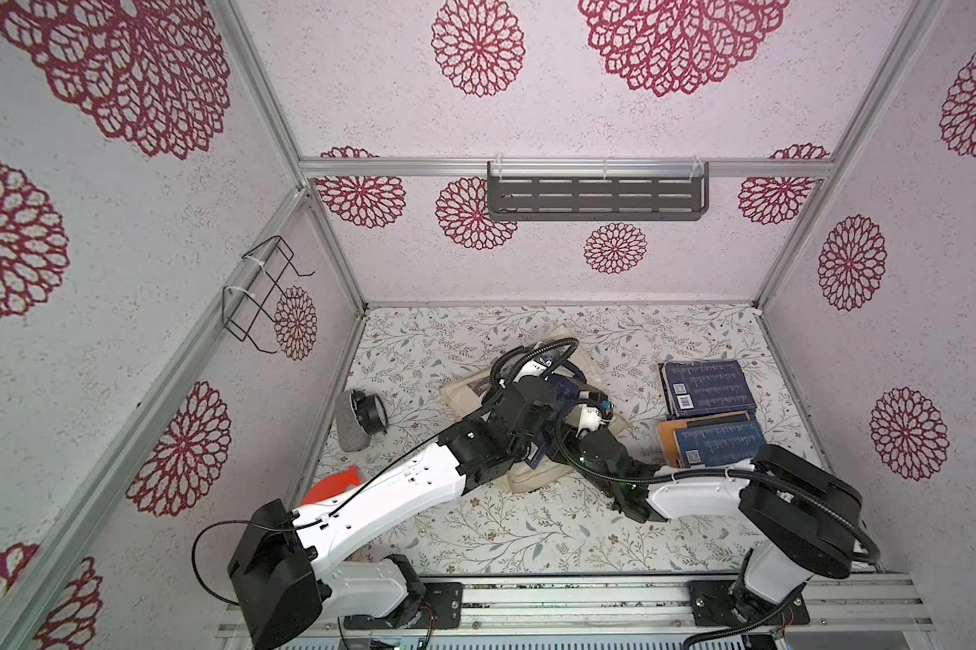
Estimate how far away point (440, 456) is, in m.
0.524
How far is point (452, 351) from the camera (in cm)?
113.0
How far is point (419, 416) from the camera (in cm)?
100.8
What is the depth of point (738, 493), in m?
0.499
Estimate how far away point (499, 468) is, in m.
0.555
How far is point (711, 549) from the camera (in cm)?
81.9
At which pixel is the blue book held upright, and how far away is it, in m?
(688, 388), 0.992 m
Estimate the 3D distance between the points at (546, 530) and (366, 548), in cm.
34.9
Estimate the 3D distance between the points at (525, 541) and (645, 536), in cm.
23.4
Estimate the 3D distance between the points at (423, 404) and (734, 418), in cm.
72.0
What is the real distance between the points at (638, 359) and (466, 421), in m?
0.639
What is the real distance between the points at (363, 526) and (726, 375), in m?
0.854
